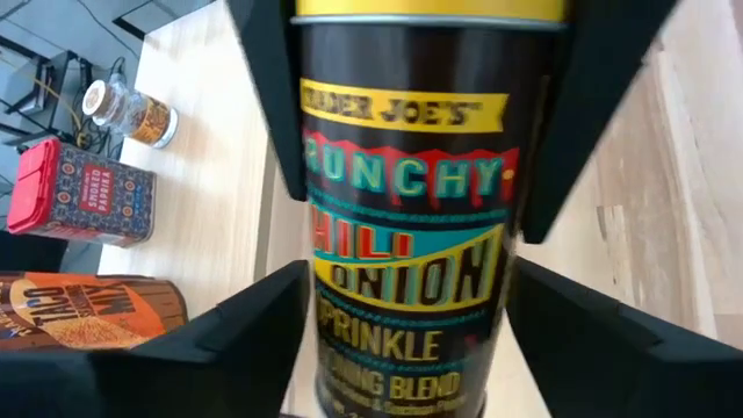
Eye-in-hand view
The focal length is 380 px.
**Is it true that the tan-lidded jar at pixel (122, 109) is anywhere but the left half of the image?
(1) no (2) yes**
1

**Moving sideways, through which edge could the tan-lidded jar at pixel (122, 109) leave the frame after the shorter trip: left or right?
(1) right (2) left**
2

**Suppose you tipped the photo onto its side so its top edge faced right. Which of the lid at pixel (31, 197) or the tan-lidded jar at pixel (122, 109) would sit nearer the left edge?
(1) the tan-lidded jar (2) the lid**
2

